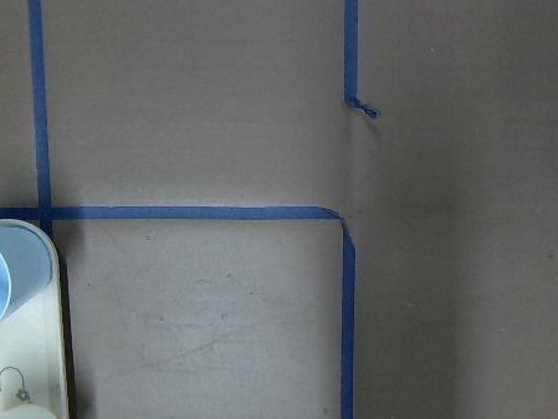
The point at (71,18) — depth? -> 46 centimetres
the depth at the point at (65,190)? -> 47 centimetres
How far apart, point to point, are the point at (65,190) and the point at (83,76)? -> 9 centimetres
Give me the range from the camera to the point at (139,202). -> 46 centimetres
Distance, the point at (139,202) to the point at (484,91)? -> 28 centimetres
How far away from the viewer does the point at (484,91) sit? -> 44 centimetres
